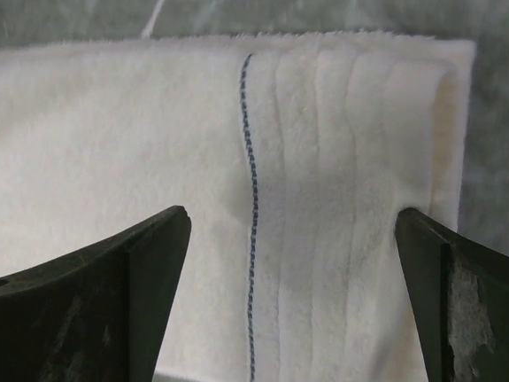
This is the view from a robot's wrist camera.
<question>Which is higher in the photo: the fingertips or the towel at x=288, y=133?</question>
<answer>the towel at x=288, y=133</answer>
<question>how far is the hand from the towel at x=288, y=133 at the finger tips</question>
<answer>3.2 cm</answer>
